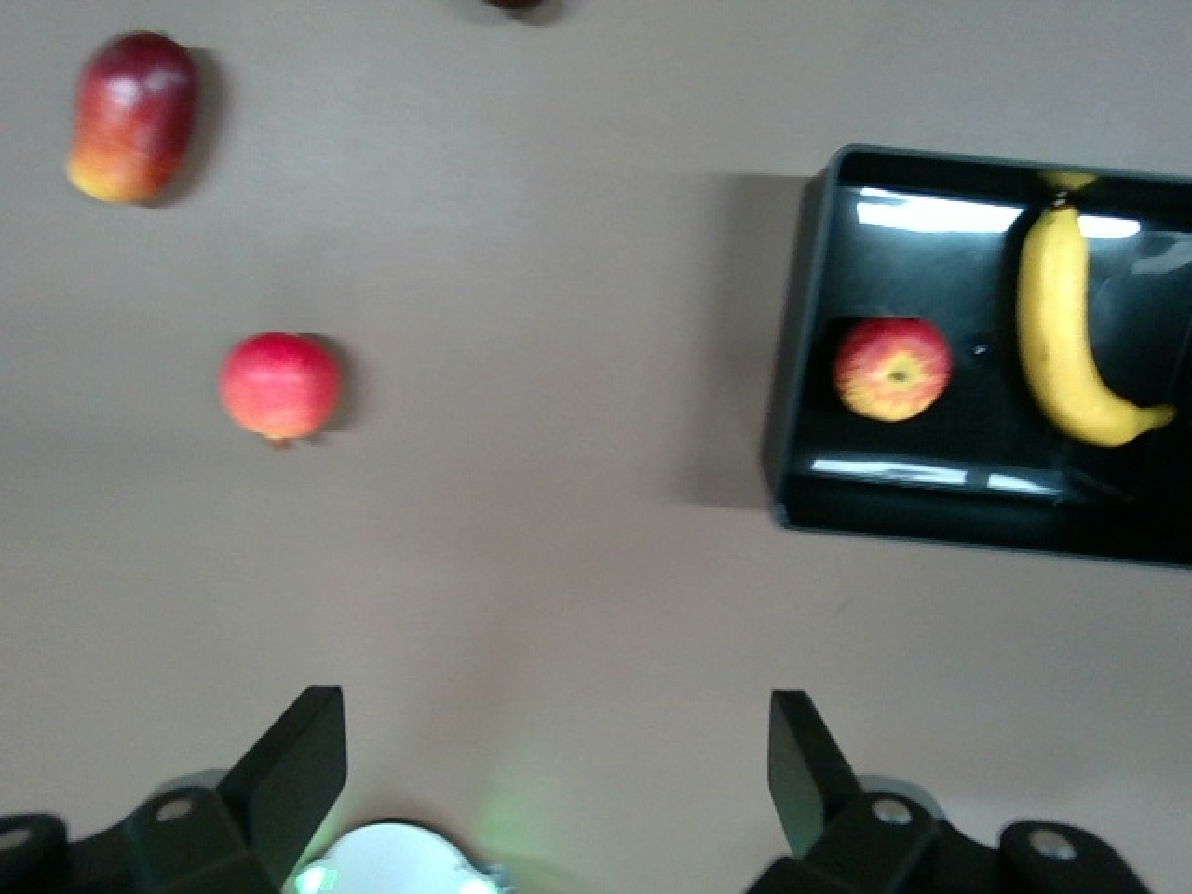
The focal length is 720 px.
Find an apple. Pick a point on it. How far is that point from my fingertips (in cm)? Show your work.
Where the fingertips would meet: at (556, 728), depth ≈ 16.4 cm
Apple: at (893, 371), depth ≈ 48.4 cm
Forward = object depth − fingertip depth = 48.4 − 16.4 = 32.0 cm
Right of the fingertips ≈ 20.6 cm
Down from the fingertips ≈ -11.8 cm
Straight-line distance = √(forward² + right² + down²) = √(32.0² + 20.6² + (-11.8)²) = 39.8 cm
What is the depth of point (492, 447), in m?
0.579
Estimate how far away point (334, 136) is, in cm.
51.7
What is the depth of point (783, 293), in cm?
53.8
